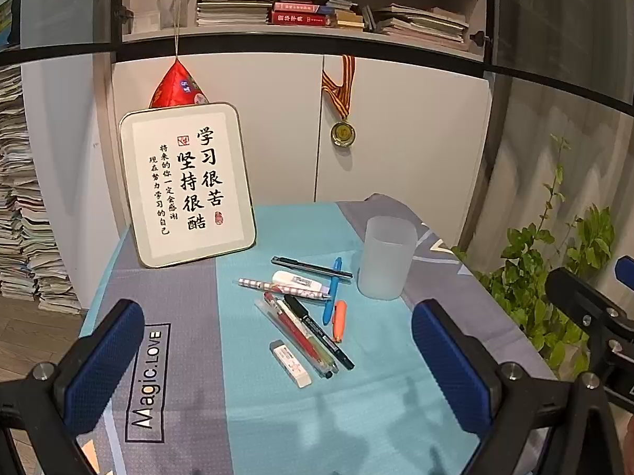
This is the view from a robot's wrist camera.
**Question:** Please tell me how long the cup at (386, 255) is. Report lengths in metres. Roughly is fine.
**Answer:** In real life, the cup at (386, 255) is about 0.11 metres long.

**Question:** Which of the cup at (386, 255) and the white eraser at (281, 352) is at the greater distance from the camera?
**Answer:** Between the cup at (386, 255) and the white eraser at (281, 352), the one lying at greater depth is the cup.

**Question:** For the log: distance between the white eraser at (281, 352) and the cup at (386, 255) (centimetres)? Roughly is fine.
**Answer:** Straight-line distance, the white eraser at (281, 352) to the cup at (386, 255): 17 centimetres.

